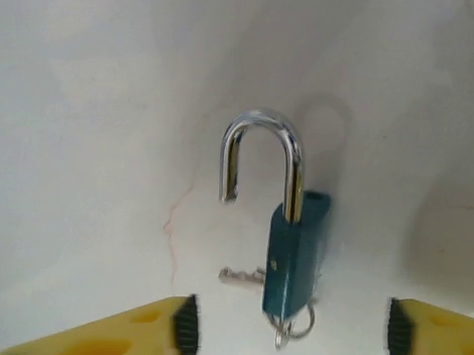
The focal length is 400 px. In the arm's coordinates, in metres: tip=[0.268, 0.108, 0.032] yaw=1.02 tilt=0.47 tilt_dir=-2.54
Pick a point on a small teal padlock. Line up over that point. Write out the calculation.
Small teal padlock: at (293, 257)
Going straight down, the gripper lands at: (311, 295)
Error right in the picture: about -0.003 m
Error up in the picture: about 0.012 m
Picture right, in the arm's axes = (cos(yaw), sin(yaw)) = (cos(1.02), sin(1.02)) = (0.523, 0.852)
Picture up, in the arm's axes = (-sin(yaw), cos(yaw)) = (-0.852, 0.523)
Move = error right * picture right + error up * picture up = -0.003 * (0.523, 0.852) + 0.012 * (-0.852, 0.523) = (-0.012, 0.004) m
Target = tip + move = (0.268, 0.108) + (-0.012, 0.004) = (0.256, 0.112) m
Length of the move = sqrt((-0.012)^2 + 0.004^2) = 0.013 m
Already lined up (within 0.02 m)? 0.013 < 0.02, so yes
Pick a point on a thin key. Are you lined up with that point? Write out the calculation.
Thin key: at (238, 276)
Going straight down, the gripper lands at: (311, 295)
Error right in the picture: about -0.029 m
Error up in the picture: about -0.008 m, ignoring height (the point only appears above the landing spot because of the viewpoint)
Picture right, in the arm's axes = (cos(yaw), sin(yaw)) = (cos(1.02), sin(1.02)) = (0.523, 0.852)
Picture up, in the arm's axes = (-sin(yaw), cos(yaw)) = (-0.852, 0.523)
Move = error right * picture right + error up * picture up = -0.029 * (0.523, 0.852) + (-0.008) * (-0.852, 0.523) = (-0.008, -0.029) m
Target = tip + move = (0.268, 0.108) + (-0.008, -0.029) = (0.260, 0.079) m
Length of the move = sqrt((-0.008)^2 + (-0.029)^2) = 0.030 m
Lined up (within 0.02 m)? 0.030 >= 0.02, so no
